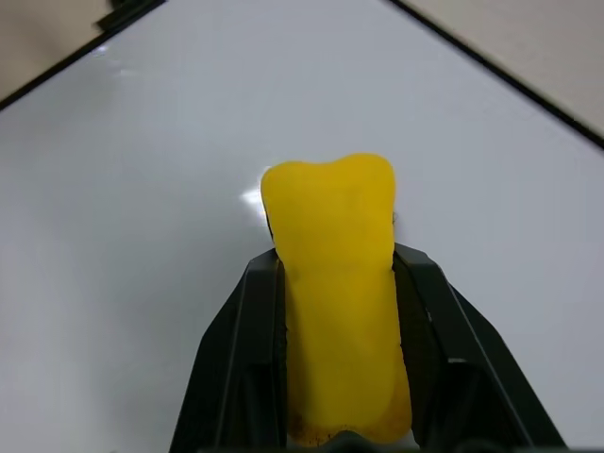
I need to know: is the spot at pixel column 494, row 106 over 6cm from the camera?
Yes.
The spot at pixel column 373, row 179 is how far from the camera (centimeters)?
9.6cm.
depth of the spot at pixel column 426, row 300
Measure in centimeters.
7.1cm.
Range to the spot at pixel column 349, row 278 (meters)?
0.085m.
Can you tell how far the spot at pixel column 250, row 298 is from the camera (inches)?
2.9in.
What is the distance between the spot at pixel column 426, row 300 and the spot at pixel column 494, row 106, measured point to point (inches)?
3.0in.
